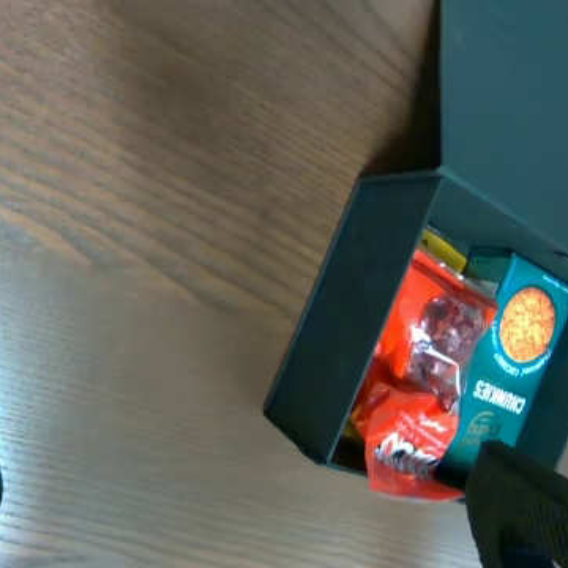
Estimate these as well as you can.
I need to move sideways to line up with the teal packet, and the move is 8.9 inches right.
